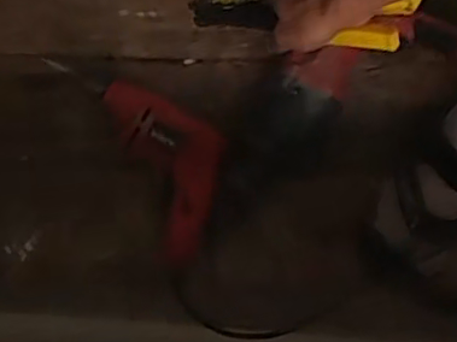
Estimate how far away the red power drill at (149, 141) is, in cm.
83.5
